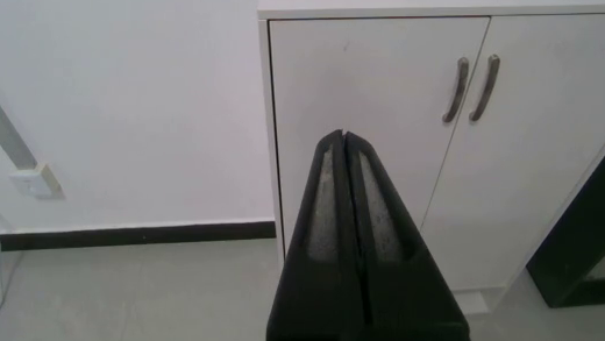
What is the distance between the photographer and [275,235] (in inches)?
47.87

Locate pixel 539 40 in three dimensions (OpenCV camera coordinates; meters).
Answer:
(0.308, -0.170, 0.479)

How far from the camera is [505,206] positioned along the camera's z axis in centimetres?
72.0

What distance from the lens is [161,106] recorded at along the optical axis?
0.88 m

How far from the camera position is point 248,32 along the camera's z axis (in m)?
0.77

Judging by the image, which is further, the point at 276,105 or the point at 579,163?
the point at 579,163

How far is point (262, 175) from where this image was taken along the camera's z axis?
3.423 feet

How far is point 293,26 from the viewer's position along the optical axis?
17.38 inches

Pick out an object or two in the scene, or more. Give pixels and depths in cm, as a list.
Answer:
- white cabinet (431, 121): 56.3 cm

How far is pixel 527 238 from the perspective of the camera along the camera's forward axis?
79.9 cm

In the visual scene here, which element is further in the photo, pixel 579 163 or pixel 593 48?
pixel 579 163

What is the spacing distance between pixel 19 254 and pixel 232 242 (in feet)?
2.13

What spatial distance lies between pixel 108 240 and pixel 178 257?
8.74 inches

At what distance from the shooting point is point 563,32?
0.47m

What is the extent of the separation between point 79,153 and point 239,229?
48.3 centimetres

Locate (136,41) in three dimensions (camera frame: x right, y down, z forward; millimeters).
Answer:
(-337, -263, 773)

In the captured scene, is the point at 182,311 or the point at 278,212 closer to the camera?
the point at 278,212

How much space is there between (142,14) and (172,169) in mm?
411
